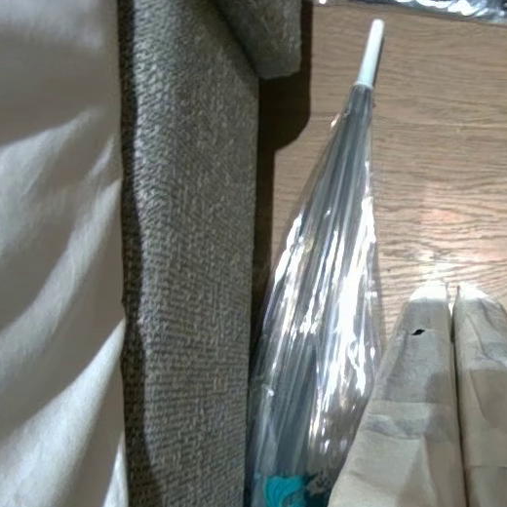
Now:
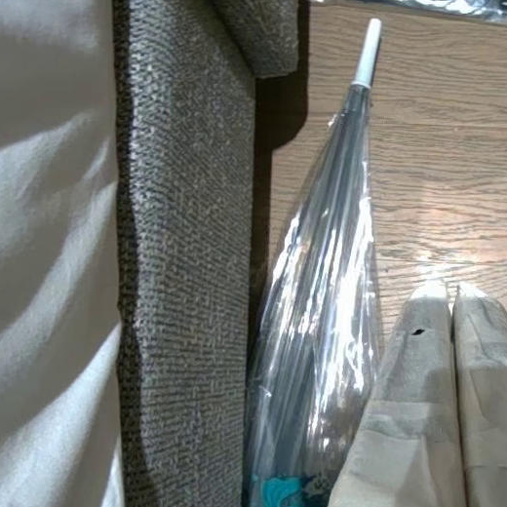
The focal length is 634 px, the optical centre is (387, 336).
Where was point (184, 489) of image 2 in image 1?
[187, 486]
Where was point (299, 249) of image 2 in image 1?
[302, 248]
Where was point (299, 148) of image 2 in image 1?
[302, 148]
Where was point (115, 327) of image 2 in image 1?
[119, 323]
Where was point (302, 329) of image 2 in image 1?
[304, 328]
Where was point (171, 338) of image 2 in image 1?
[174, 335]
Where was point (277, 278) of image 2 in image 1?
[279, 277]
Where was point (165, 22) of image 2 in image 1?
[170, 22]
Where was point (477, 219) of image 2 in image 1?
[479, 219]
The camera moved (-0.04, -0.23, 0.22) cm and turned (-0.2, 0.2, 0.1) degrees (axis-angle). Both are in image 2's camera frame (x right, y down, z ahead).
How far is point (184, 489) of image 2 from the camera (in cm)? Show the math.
Same point in image 1: (187, 486)
Lens distortion: small
Without the rotation = (187, 486) rotated by (0.2, -0.2, -0.1) degrees = (185, 484)
Shift in y = 484 - 489 = -5 px, too small to triangulate
Estimated depth ≈ 34.7 cm
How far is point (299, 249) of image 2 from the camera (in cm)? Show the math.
Same point in image 1: (302, 248)
Lens distortion: small
Without the rotation = (302, 248) rotated by (0.2, -0.2, -0.1) degrees = (300, 246)
Shift in y = 246 - 249 = -3 px, too small to triangulate
Estimated depth ≈ 57.8 cm
